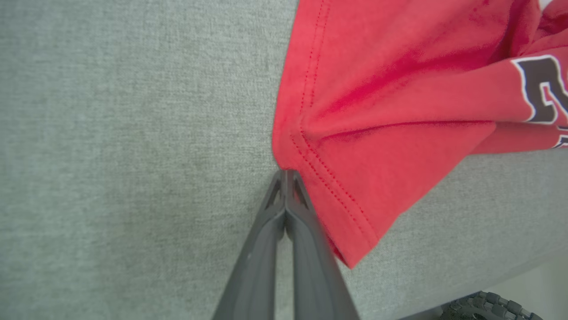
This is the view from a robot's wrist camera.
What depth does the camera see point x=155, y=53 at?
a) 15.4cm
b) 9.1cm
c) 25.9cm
b)
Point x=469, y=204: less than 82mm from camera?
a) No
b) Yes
a)
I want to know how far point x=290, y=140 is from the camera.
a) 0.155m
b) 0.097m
b)
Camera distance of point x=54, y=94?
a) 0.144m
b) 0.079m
b)
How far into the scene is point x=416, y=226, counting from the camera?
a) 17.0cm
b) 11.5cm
b)
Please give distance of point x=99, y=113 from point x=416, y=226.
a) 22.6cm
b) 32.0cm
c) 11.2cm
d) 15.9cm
d)
